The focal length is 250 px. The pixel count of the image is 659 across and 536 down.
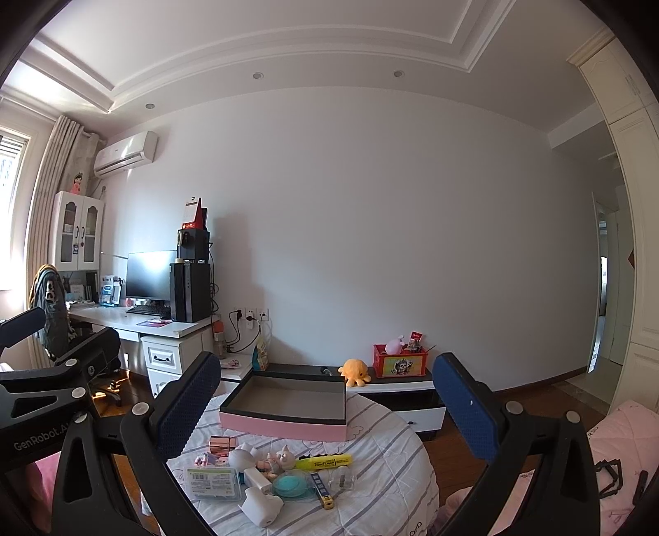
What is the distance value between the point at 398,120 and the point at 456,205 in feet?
2.625

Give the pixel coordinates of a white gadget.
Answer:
(261, 501)

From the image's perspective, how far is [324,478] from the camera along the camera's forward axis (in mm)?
343

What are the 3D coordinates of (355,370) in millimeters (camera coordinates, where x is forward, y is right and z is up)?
(1396, 177, -501)

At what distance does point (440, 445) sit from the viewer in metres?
1.239

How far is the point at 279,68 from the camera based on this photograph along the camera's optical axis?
1374 mm

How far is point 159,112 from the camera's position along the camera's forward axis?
1.637 meters

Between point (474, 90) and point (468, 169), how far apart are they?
2.432 feet

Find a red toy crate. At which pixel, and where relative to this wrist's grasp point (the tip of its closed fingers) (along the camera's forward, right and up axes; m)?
[401, 363], offset (1.336, 0.474, -0.462)

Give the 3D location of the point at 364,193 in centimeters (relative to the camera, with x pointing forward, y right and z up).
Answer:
(166.3, 27.2, 61.3)

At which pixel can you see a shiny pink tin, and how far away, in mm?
[222,443], 376 mm

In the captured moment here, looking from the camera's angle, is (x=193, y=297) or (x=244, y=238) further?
(x=244, y=238)

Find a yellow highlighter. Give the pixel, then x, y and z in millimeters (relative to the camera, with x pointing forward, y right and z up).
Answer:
[325, 462], at (371, 1, -320)

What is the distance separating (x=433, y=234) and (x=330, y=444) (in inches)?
61.85

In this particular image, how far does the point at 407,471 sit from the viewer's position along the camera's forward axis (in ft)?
1.125

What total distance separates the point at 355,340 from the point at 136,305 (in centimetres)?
174.8

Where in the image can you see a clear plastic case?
(212,482)

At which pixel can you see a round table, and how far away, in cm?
[383,490], 30.3 cm

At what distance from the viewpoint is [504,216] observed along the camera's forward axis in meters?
1.626

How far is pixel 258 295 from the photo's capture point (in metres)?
1.691

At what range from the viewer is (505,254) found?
1.633 meters

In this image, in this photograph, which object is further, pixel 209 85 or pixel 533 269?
pixel 533 269

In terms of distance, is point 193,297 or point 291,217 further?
point 291,217
